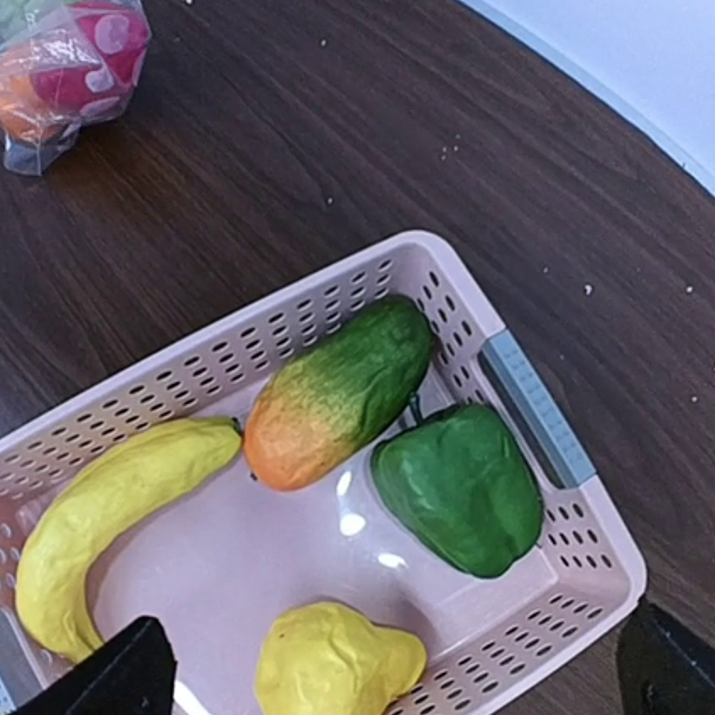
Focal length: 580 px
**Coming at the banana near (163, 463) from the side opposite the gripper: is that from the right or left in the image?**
left

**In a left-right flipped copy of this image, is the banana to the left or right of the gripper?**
right

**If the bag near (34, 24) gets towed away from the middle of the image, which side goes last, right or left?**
right

